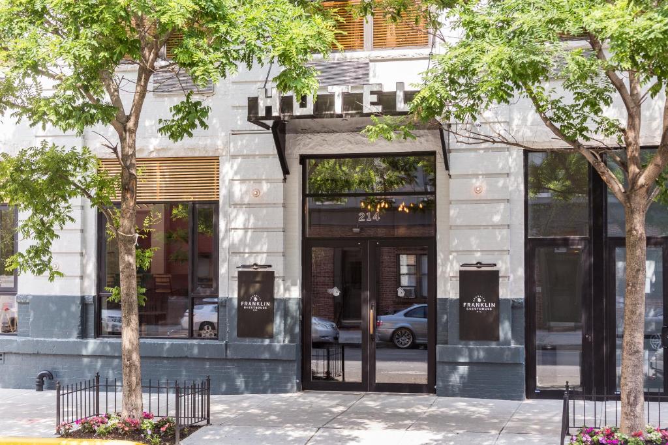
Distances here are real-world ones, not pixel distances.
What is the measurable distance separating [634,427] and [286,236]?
274 inches

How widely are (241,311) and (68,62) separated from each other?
574 cm

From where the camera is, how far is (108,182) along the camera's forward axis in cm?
1119

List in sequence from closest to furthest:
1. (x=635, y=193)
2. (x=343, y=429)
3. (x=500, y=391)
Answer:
(x=635, y=193) → (x=343, y=429) → (x=500, y=391)

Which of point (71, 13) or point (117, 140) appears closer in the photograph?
point (71, 13)

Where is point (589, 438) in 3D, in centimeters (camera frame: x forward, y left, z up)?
(896, -295, -250)

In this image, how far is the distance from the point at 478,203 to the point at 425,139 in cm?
151

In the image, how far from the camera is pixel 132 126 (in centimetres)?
1079

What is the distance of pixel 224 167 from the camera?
1413 centimetres

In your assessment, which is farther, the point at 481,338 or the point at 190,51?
the point at 481,338

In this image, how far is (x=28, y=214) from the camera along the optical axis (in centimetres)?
1470

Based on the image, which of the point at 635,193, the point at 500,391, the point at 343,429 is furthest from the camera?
the point at 500,391

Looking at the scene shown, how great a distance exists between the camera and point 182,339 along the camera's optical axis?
14.2 m

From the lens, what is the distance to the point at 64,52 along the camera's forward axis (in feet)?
31.0

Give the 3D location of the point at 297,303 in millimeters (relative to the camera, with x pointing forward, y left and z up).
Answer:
(13828, 657, -1453)

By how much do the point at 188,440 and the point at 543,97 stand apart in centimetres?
626

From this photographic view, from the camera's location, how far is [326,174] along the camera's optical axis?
46.4 ft

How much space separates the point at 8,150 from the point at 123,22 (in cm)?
616

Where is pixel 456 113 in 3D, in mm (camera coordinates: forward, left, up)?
(9609, -1514, 1349)

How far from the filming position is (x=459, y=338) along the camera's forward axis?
1309 cm

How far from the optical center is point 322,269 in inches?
554

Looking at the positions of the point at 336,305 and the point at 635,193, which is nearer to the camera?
the point at 635,193

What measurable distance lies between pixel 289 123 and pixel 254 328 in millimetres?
3688
